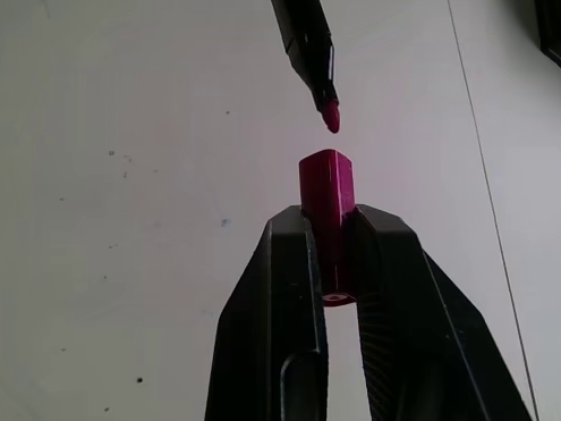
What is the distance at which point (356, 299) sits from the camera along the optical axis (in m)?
0.09

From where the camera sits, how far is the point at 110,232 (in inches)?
6.40

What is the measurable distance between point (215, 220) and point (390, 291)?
12.6cm

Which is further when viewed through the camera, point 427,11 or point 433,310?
point 427,11

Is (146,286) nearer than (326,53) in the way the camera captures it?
No

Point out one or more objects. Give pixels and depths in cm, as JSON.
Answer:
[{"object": "cap", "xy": [328, 194], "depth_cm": 9.7}, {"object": "marker", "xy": [295, 14], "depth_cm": 10.0}]

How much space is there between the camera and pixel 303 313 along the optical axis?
0.210ft

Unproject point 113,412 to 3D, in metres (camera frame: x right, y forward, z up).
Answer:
(-0.054, 0.143, -0.065)

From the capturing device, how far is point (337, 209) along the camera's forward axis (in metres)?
0.10

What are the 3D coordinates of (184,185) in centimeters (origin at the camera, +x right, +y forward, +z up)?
(-4.0, 18.4, 1.0)

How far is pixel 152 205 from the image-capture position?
174mm

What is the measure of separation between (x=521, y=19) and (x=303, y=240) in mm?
433

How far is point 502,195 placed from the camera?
0.30 metres

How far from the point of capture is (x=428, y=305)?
0.07m

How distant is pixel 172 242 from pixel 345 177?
0.310 feet

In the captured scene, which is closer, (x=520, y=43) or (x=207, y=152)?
(x=207, y=152)

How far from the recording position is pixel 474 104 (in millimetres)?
320

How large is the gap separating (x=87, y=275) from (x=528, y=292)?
249 millimetres
